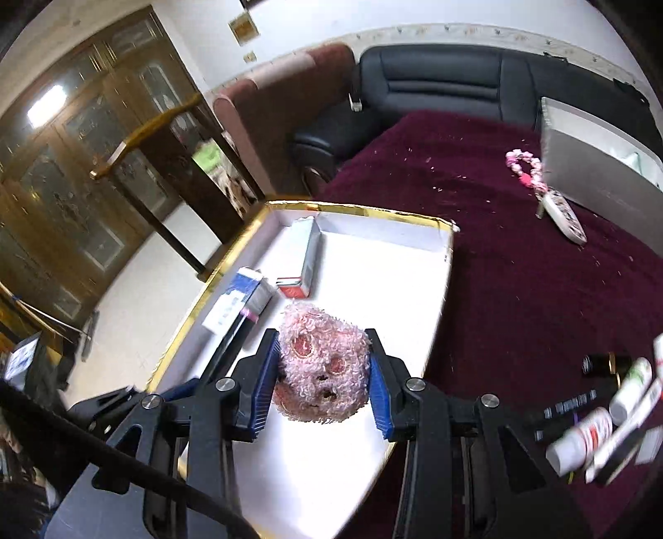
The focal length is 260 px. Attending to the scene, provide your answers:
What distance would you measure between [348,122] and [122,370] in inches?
87.71

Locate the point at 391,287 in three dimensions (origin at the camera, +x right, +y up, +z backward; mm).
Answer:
(70, -14, -240)

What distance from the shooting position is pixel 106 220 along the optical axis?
6.562ft

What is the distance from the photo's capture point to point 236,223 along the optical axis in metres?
0.866

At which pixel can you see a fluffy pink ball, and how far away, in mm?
(323, 367), 94 mm

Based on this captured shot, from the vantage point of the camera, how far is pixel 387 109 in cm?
111.2

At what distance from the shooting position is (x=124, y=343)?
1.561 meters

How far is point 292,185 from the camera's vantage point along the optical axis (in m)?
1.334

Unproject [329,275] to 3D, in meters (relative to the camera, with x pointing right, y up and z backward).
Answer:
(0.011, -0.002, -0.269)

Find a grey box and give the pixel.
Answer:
(601, 165)

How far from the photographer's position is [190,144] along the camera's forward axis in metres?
2.463

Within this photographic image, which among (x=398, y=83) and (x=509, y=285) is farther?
(x=398, y=83)

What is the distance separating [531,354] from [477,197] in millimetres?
206

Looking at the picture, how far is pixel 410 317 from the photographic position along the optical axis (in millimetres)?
217

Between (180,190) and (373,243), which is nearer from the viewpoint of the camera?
(373,243)

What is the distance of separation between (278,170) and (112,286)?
2.486 m

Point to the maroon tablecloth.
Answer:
(539, 290)

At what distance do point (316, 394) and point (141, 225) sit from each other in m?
3.072

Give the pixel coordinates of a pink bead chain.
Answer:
[524,165]

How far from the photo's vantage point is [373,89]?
3.639 ft

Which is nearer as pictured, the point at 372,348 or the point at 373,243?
the point at 372,348
